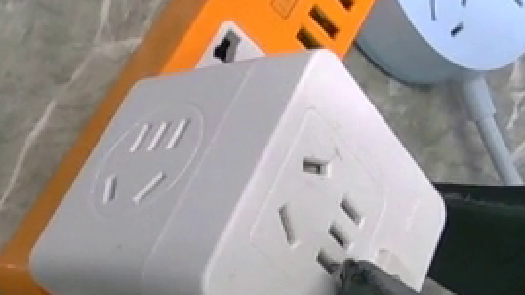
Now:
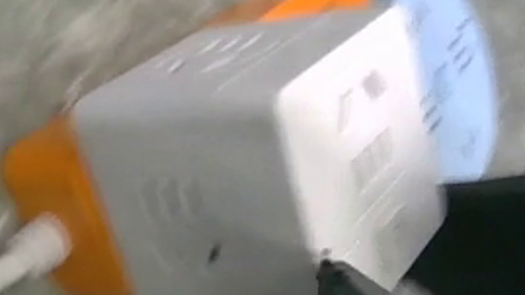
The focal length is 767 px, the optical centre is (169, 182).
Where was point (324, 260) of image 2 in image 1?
moved
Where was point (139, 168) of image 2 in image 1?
moved
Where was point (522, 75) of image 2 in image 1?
out of view
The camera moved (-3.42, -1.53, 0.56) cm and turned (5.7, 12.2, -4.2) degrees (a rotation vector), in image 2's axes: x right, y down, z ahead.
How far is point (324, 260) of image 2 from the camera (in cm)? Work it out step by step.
Match in image 1: it moved, so can't triangulate
Estimated depth ~ 14.9 cm
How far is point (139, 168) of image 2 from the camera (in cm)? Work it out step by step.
Match in image 1: it moved, so can't triangulate
Estimated depth ~ 15.9 cm
